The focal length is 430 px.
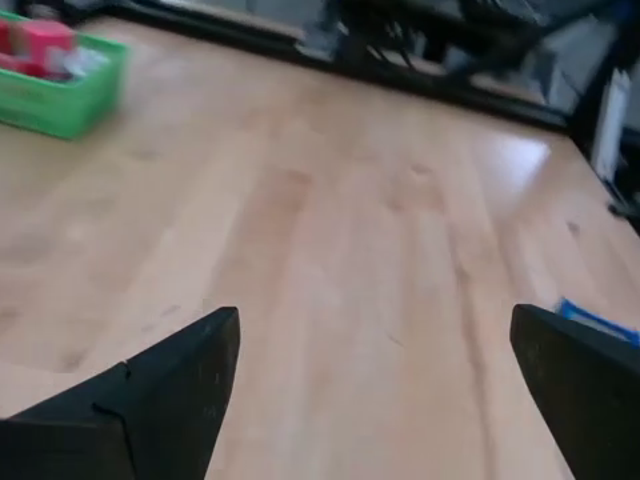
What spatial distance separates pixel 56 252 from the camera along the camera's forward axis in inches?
11.79

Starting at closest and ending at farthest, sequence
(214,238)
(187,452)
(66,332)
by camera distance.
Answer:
(187,452) → (66,332) → (214,238)

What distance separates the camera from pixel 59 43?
396mm

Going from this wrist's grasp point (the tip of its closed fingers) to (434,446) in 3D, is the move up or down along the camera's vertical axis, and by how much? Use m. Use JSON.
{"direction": "down", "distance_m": 0.100}

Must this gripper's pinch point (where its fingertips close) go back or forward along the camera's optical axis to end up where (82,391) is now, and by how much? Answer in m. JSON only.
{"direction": "back", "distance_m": 0.043}

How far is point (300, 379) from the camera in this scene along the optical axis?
0.265 metres

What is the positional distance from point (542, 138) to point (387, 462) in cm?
58.0

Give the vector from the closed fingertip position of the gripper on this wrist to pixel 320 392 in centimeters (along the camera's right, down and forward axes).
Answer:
(-1.3, 7.2, 15.1)

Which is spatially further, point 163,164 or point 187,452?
point 163,164

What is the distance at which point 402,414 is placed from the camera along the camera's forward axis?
0.259m

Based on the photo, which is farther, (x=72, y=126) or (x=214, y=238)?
(x=72, y=126)

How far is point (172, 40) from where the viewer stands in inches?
24.60

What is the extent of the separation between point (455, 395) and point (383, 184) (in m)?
0.236

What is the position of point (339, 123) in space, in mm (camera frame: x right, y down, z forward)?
(24, -144, 537)

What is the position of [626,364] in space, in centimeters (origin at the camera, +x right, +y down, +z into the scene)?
(5.1, 2.1, 6.9)

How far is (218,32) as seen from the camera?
644 mm

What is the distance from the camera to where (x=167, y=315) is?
0.919 feet

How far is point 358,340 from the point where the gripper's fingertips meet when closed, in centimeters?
19.3

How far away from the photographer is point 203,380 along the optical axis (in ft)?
0.276

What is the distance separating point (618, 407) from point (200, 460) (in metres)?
0.076

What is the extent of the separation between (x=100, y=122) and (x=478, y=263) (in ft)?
1.263

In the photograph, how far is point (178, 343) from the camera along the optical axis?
84 mm

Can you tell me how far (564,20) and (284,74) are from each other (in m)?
0.394

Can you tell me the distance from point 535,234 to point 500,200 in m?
0.057

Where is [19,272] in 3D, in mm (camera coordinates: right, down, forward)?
(-193, 21, 281)

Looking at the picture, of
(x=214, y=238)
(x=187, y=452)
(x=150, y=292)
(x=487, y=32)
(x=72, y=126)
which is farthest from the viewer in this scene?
(x=487, y=32)

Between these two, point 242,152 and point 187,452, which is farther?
point 242,152
